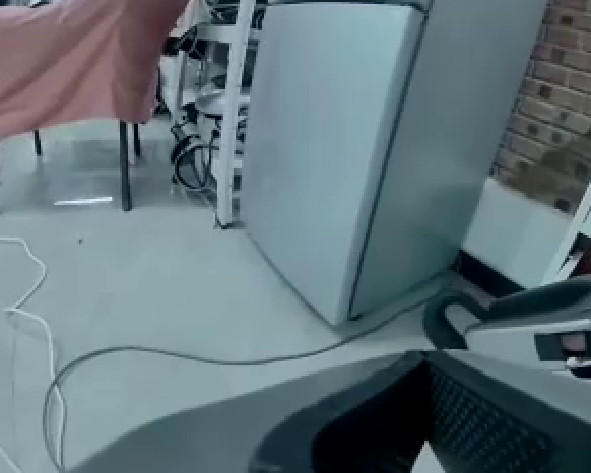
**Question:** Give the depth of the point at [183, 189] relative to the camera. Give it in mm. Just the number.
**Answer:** 1292

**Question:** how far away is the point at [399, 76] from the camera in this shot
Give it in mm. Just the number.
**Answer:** 413

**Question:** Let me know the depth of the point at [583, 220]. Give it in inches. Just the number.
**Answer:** 10.2

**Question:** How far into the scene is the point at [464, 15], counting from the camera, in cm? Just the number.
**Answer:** 40.3

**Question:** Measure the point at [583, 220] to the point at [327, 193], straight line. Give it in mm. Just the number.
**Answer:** 445

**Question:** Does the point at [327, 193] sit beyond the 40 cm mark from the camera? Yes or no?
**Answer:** Yes

